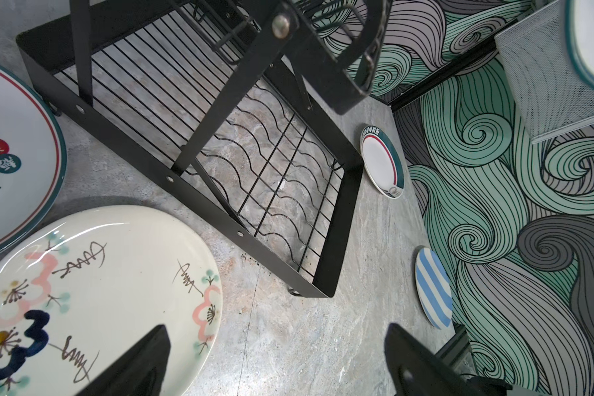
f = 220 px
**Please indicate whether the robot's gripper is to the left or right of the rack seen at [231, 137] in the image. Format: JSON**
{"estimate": "right"}

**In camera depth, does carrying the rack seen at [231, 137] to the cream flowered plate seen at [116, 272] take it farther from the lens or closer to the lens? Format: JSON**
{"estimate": "closer"}

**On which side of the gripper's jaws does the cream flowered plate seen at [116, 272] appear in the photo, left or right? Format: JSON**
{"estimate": "left"}

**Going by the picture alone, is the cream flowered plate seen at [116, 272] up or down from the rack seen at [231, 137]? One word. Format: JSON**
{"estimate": "down"}

